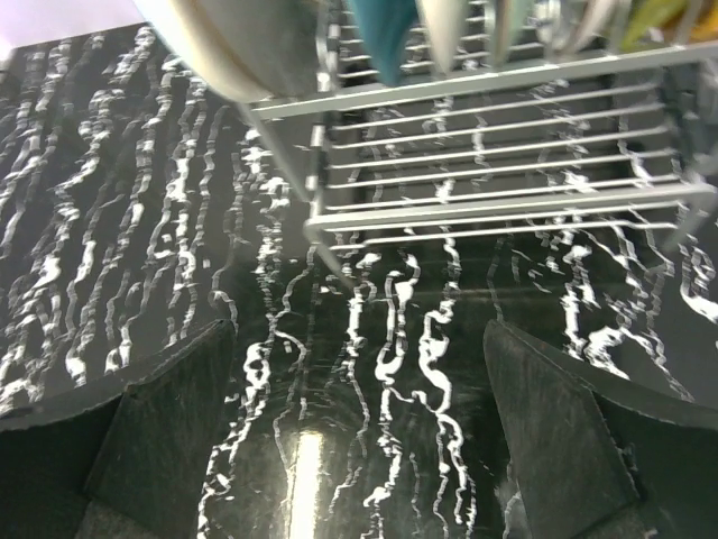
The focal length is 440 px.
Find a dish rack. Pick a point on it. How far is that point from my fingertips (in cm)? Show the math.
Where the fingertips would meet: pixel (358, 331), depth: about 14.9 cm
Dish rack: pixel (536, 145), depth: about 43.1 cm
Ahead = object depth - fingertip depth = 43.1 - 14.9 = 28.2 cm
Right of the fingertips: about 17.2 cm
Down from the fingertips: about -14.6 cm
Distance = sqrt(ahead^2 + right^2 + down^2) = sqrt(28.2^2 + 17.2^2 + (-14.6)^2) = 36.1 cm
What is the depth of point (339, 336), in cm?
41.4
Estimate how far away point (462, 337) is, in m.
0.386
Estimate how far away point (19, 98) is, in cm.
67.8
